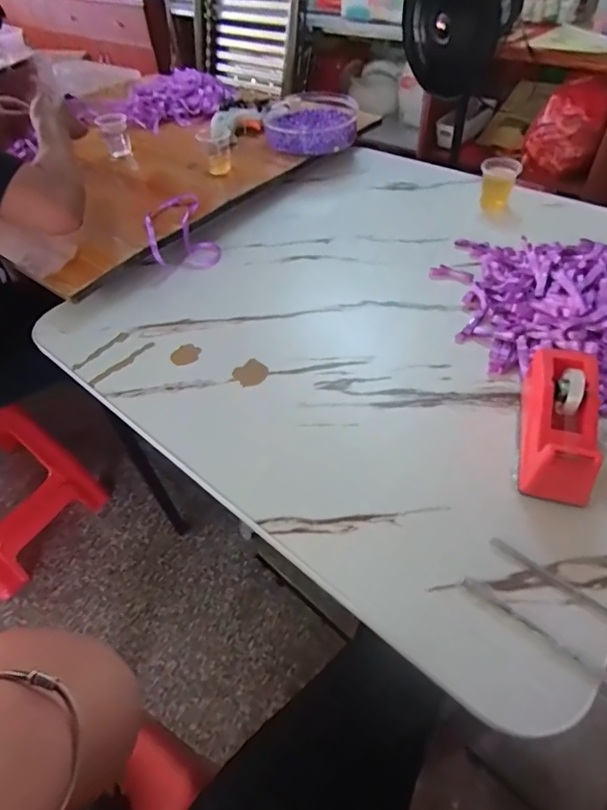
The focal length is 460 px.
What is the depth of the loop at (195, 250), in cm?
79.0
